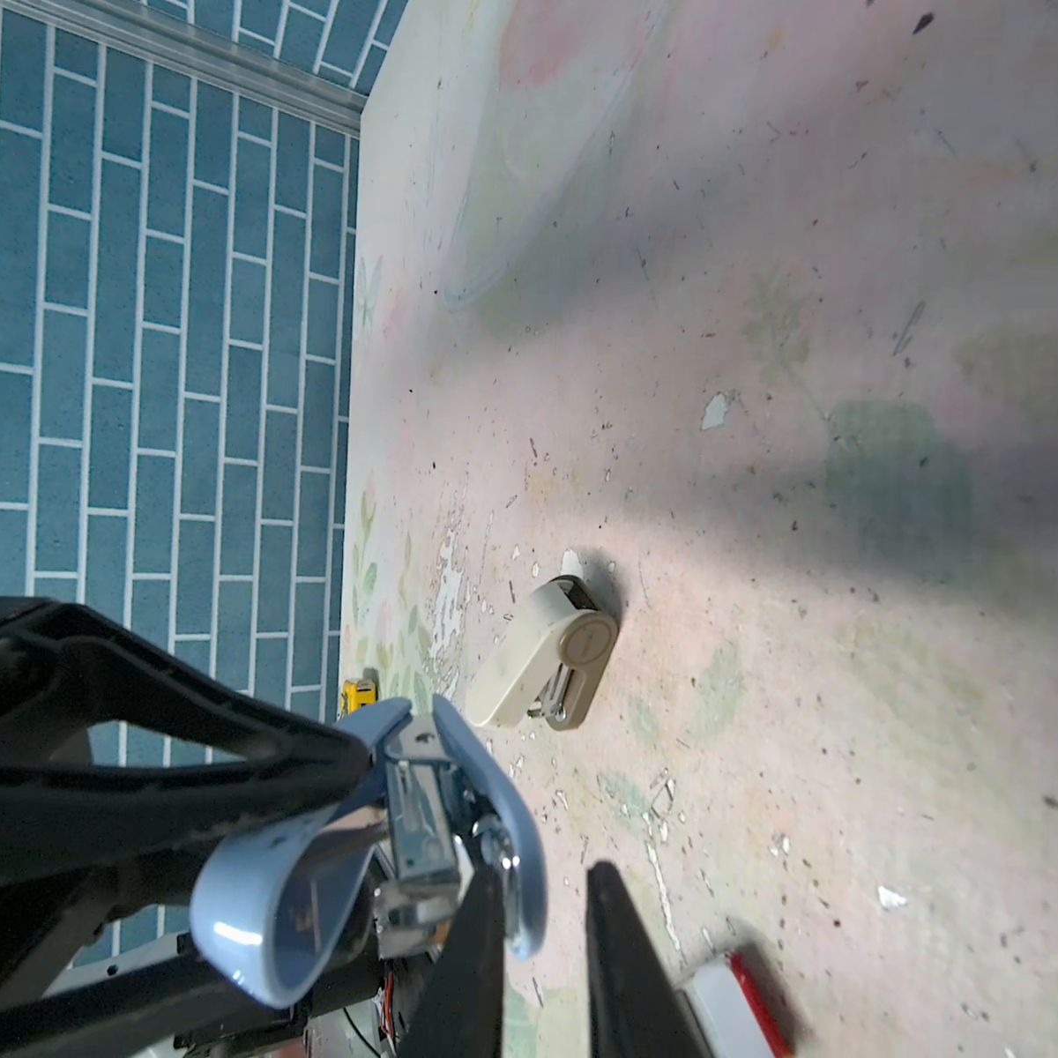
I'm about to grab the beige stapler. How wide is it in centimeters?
4.4 centimeters
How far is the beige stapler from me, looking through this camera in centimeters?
23.8 centimeters
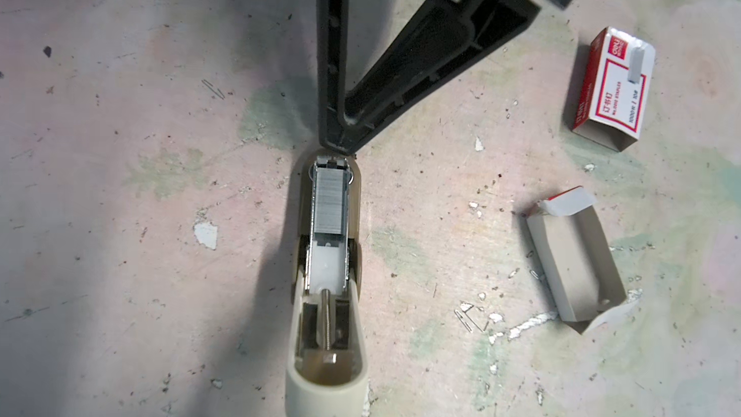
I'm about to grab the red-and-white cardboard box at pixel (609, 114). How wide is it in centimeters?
3.2 centimeters
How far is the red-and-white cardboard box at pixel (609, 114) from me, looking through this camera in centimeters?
17.0 centimeters
